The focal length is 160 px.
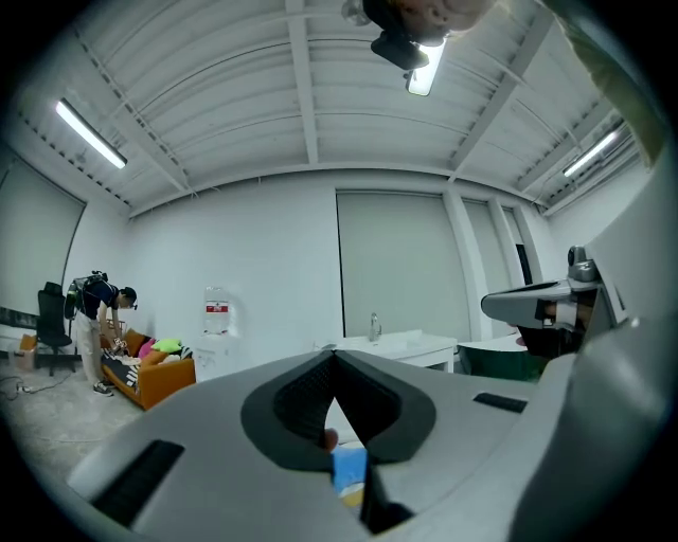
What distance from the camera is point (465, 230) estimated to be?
1.654m

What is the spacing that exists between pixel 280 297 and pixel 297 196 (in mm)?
1145

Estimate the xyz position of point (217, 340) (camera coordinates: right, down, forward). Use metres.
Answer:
(-1.000, 0.582, 1.111)

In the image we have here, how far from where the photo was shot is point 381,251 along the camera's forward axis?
1.692m

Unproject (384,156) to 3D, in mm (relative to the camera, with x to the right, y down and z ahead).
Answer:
(573, -1393, 1643)

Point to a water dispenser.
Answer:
[216,312]

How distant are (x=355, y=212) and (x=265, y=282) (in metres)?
1.252

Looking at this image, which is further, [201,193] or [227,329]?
[201,193]

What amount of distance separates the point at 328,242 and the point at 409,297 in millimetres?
1010

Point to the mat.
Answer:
(348, 466)

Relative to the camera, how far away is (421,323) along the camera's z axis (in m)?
1.512

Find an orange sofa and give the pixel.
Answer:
[153,380]

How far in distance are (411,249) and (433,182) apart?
1.068 m

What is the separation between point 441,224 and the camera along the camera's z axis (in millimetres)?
1818

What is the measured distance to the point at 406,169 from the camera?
1715 millimetres

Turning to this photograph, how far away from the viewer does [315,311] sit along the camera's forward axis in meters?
1.428

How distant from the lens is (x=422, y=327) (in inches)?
59.13

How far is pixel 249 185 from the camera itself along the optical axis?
173.4cm

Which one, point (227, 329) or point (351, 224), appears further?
point (351, 224)
